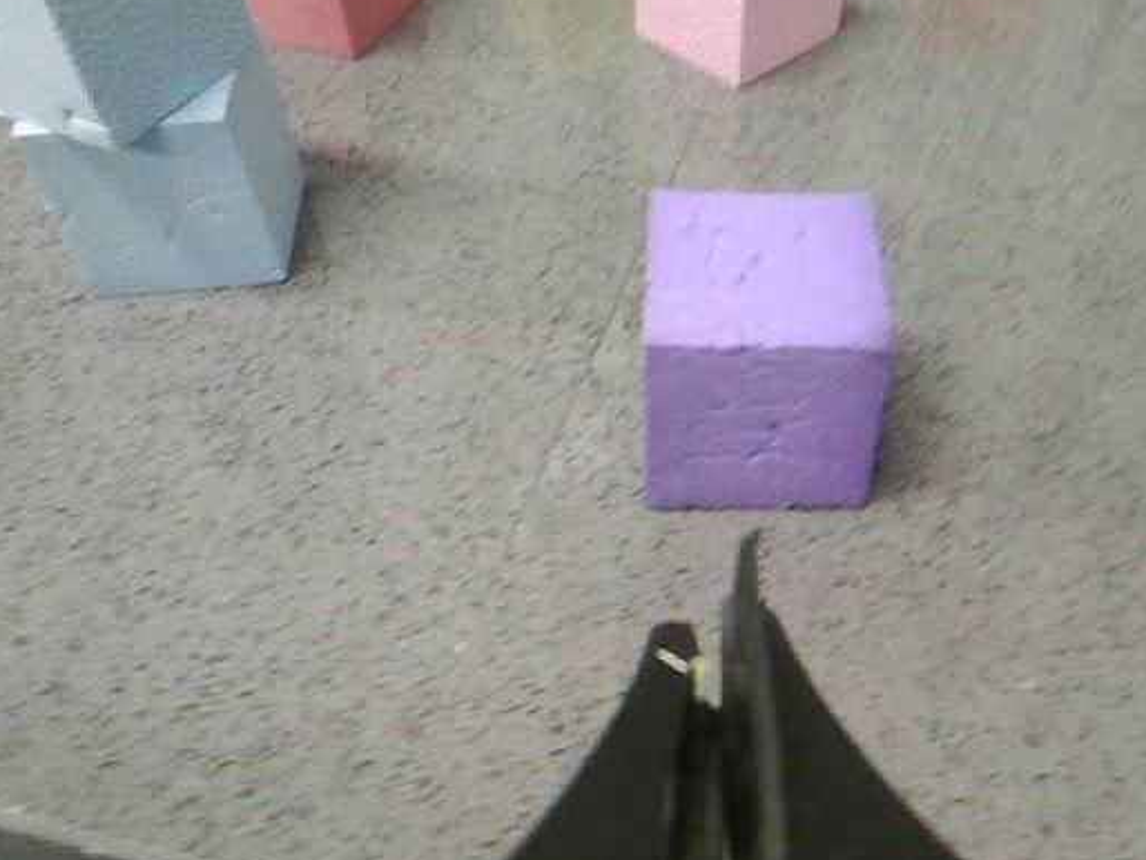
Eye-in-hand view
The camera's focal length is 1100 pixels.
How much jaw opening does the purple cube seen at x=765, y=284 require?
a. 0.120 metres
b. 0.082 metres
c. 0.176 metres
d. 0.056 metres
d
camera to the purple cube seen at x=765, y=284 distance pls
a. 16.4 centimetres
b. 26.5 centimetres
b
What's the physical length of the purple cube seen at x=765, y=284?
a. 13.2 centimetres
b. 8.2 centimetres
b
